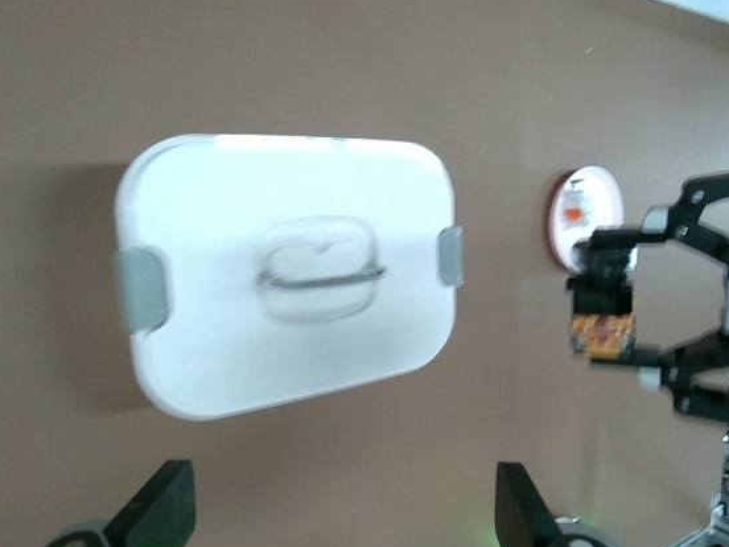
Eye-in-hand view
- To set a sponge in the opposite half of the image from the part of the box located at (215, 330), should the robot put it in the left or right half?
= right
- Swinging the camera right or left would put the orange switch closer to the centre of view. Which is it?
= right
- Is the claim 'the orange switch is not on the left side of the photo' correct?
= yes
